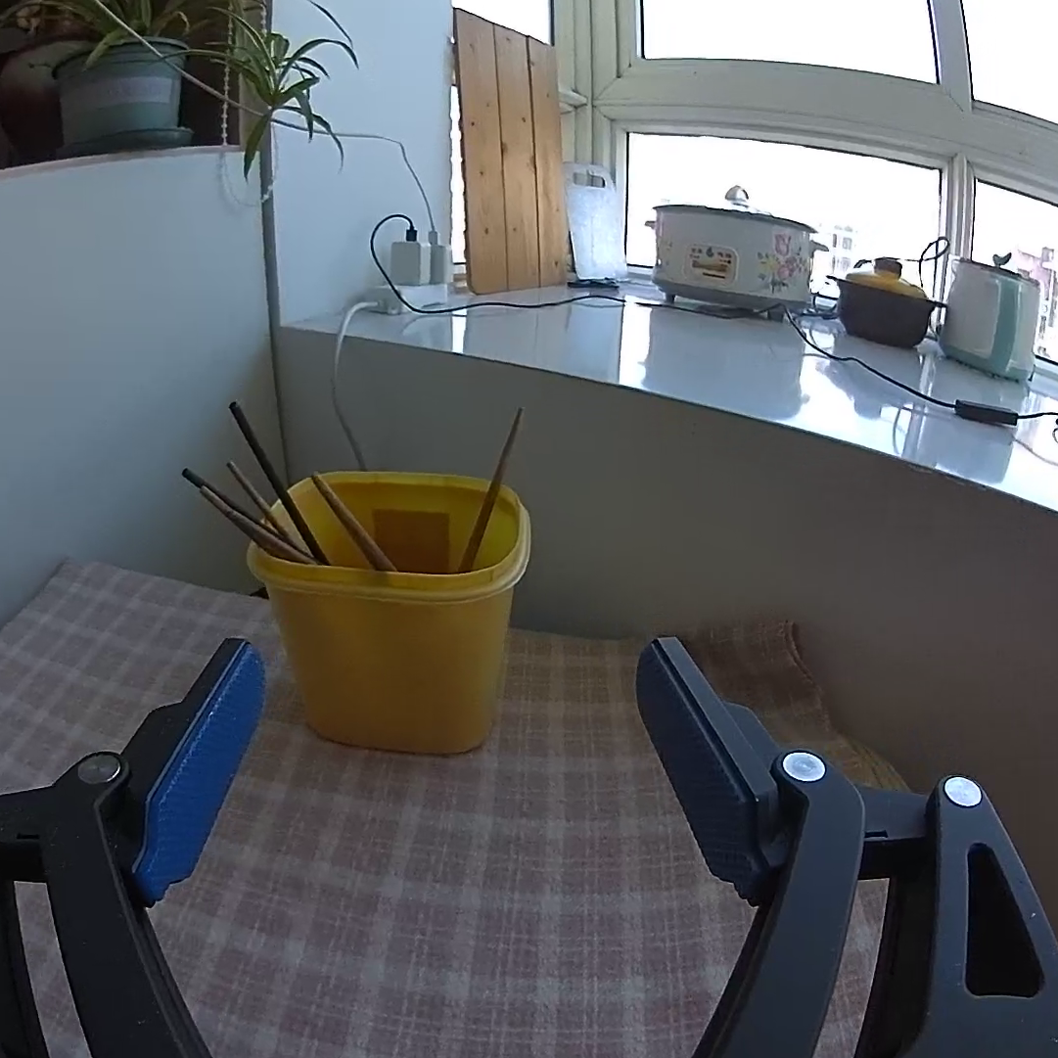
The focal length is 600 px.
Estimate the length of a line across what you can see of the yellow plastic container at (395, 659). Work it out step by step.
Physical size ~ 16.8 cm
Edge pixels: (371, 747), (395, 474)
Apparent size = sqrt((395 - 371)**2 + (747 - 474)**2) = 274 px
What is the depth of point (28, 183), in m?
0.375
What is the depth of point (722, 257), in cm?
72.2
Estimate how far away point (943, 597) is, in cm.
28.1
